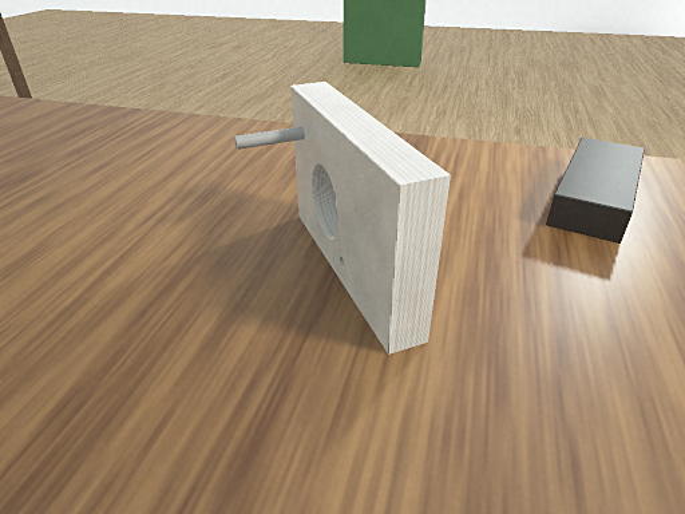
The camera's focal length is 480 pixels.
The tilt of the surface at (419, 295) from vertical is 0 deg.
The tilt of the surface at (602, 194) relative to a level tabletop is 0 deg.
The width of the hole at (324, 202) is 1.8 inches.
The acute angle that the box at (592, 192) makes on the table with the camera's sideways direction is 60 deg.
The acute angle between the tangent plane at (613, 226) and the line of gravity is 0 deg.
